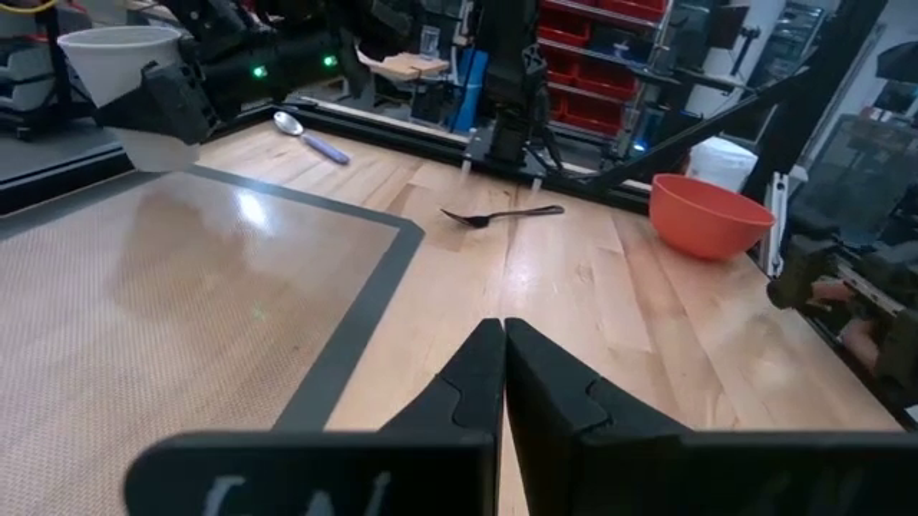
[request] Would you say the paper cup at (112, 50) is less than 79 cm from the gripper's fingertips?
A. Yes
B. No
[reply] A.
